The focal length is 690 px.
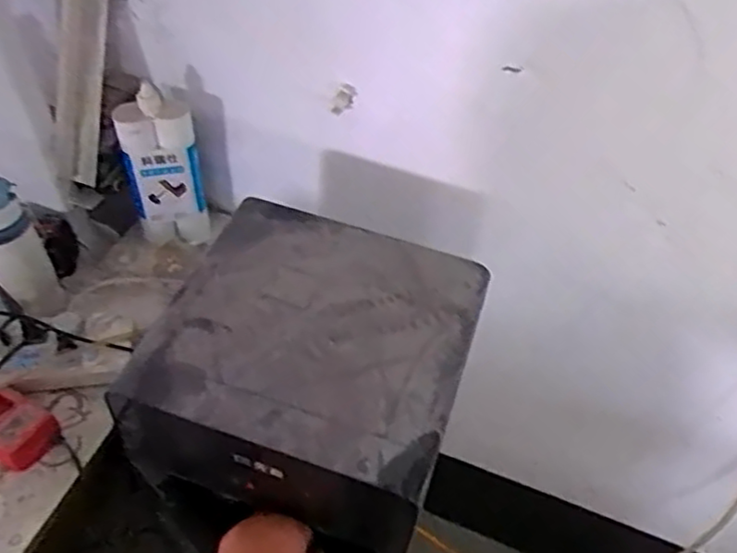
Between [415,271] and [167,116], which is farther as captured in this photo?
[167,116]

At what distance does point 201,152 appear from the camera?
102.0 cm

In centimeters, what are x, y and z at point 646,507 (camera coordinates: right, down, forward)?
(48.4, 40.1, 119.8)

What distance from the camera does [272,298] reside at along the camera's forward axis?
28.36 inches

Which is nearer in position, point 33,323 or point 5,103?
point 33,323

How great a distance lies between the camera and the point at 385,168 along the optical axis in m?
0.96

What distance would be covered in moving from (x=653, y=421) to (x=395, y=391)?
576mm

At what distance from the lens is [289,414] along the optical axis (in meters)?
0.62

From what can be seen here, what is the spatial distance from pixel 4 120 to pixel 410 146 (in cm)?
55.0

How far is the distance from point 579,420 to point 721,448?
0.686ft

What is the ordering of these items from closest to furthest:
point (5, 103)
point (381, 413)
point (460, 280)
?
point (381, 413) < point (460, 280) < point (5, 103)

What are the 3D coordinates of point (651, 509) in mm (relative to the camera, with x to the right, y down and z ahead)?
(492, 406, 1197)

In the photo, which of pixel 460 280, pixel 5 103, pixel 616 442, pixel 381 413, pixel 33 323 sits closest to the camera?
pixel 381 413

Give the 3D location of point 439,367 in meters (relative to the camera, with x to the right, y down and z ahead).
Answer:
(0.068, 0.087, 0.660)

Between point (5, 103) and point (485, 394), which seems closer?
point (5, 103)

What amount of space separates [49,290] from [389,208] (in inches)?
18.55

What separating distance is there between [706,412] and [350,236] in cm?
59.9

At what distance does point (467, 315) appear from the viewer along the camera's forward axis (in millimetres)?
717

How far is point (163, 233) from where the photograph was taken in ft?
3.41

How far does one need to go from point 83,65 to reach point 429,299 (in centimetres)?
56.3

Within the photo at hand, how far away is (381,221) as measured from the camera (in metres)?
1.01

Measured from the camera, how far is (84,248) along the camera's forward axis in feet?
3.42

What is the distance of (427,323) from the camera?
26.70 inches
